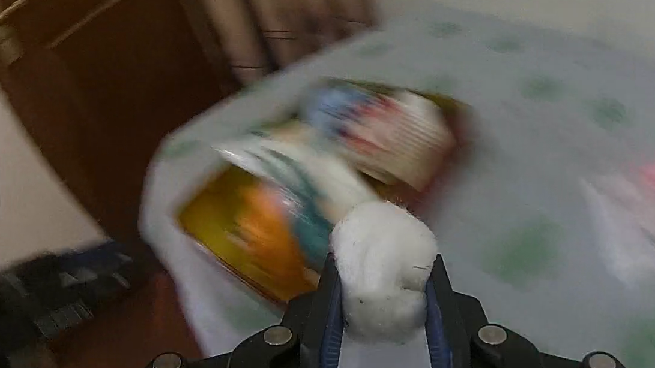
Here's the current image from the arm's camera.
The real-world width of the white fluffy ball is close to 3 centimeters.
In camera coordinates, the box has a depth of 26 centimeters.
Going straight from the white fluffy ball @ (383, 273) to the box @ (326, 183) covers 17 centimeters.
